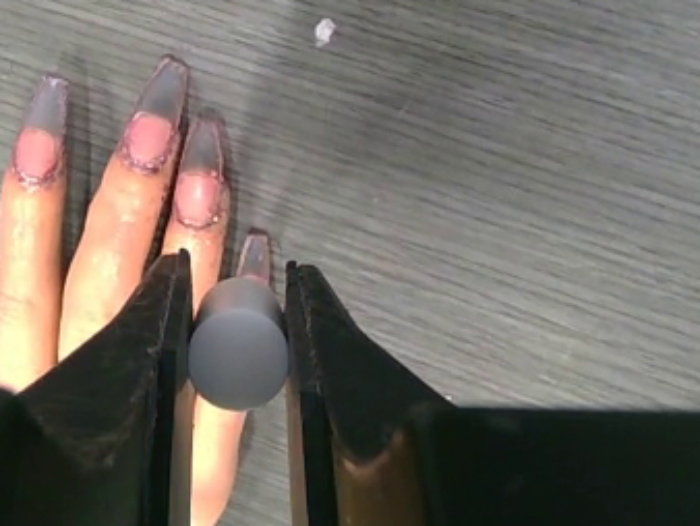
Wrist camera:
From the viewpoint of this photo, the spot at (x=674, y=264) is 16 cm away.
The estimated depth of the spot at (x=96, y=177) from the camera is 18 cm.
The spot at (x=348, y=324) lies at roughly 11 cm from the camera.
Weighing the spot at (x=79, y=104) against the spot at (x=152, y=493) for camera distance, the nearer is the spot at (x=152, y=493).
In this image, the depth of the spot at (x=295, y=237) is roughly 18 cm.
